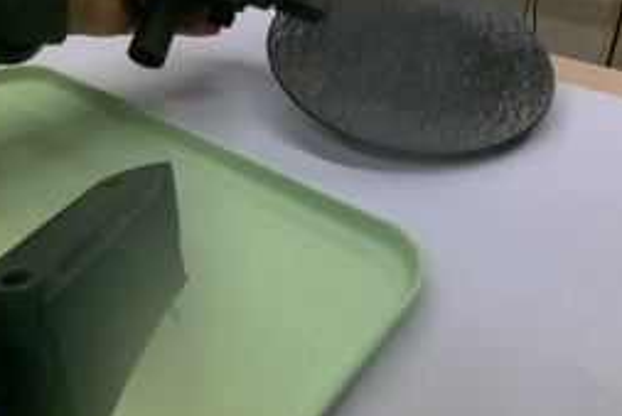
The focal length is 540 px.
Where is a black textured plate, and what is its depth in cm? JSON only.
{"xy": [419, 70], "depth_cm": 40.1}
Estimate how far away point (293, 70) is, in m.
0.378
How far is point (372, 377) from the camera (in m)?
0.211
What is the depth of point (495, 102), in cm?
37.4
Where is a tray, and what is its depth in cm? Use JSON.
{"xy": [303, 269], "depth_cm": 25.3}
